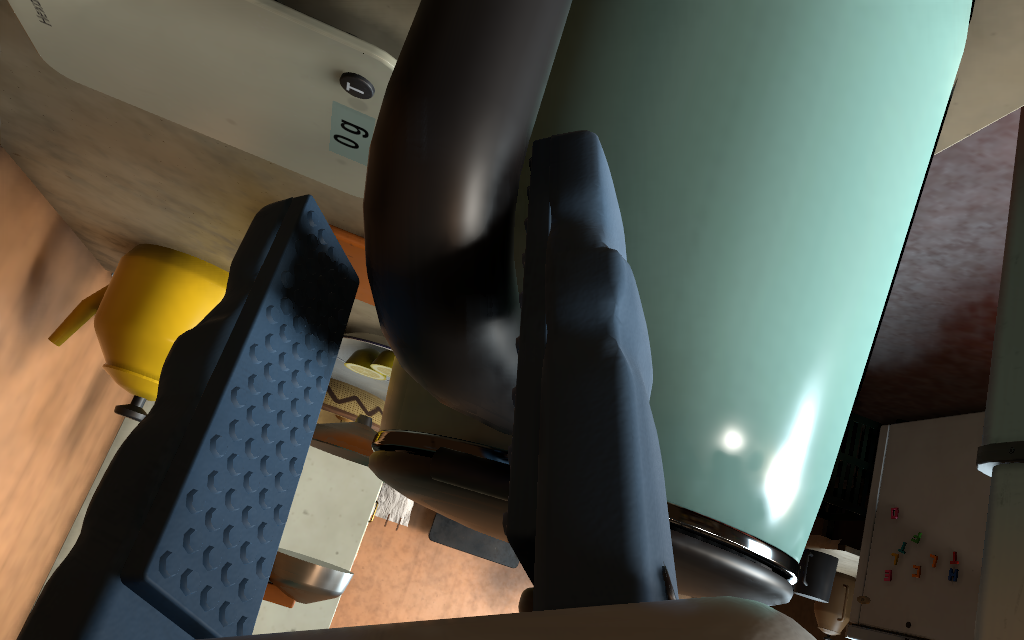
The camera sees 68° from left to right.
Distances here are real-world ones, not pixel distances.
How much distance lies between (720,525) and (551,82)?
11.2cm

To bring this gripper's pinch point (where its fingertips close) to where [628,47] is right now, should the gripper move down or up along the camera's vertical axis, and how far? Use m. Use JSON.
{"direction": "up", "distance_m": 0.042}

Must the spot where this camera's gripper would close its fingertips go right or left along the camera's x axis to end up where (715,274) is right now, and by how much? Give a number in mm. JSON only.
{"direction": "right", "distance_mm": 39}

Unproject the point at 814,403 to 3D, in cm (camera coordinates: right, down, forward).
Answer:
(7.0, 1.9, 17.5)

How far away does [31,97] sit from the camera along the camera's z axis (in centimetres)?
57.1

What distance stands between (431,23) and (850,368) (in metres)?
0.133

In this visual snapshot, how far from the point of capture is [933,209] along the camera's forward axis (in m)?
1.775

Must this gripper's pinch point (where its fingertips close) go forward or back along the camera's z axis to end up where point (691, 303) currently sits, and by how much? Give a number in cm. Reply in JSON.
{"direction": "forward", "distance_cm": 2.9}

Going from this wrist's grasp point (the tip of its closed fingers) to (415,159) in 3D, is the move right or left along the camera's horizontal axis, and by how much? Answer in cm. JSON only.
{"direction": "left", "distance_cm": 2.0}

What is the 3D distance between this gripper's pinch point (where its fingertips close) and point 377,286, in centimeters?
3.7

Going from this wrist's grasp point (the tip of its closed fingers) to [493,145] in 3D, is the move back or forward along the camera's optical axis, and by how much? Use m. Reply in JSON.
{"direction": "back", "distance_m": 0.025}

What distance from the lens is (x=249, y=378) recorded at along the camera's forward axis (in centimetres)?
10.9

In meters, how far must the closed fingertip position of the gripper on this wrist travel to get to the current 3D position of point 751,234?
0.058

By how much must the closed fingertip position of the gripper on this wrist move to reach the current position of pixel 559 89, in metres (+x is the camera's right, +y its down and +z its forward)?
(0.006, -0.034, 0.051)

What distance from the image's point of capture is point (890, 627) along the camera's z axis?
107.97 inches

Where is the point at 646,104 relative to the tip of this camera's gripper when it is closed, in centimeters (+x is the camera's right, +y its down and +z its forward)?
(2.5, -2.7, 4.1)

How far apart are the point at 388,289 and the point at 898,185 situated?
14.5 cm

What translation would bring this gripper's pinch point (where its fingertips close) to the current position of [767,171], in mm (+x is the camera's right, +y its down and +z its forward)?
(52, -11, 37)

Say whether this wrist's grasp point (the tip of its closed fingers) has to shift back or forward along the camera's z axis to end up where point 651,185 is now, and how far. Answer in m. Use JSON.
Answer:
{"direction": "forward", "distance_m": 0.035}

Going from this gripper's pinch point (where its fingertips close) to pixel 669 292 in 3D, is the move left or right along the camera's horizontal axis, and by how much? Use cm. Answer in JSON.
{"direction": "right", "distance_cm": 2.8}
